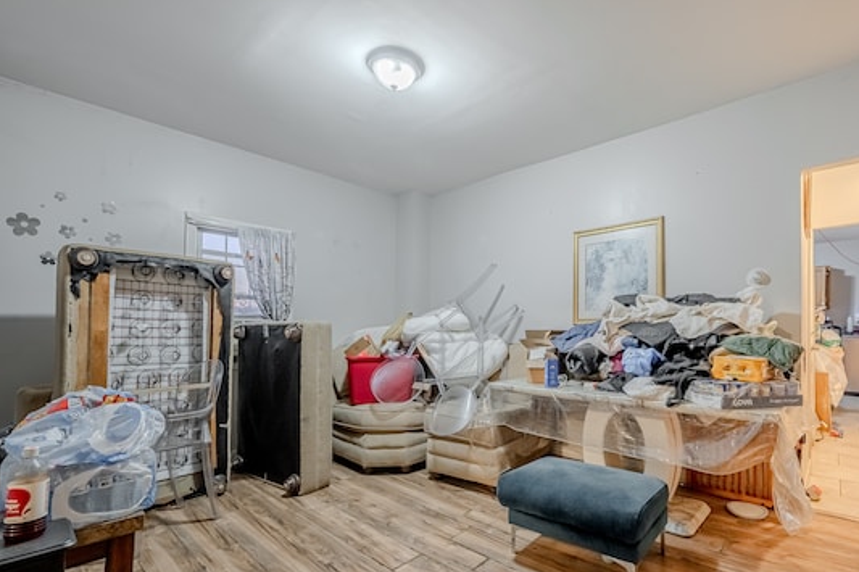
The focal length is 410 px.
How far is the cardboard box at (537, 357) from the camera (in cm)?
297.0
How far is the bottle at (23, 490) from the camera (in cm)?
99.0
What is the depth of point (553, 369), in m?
2.768
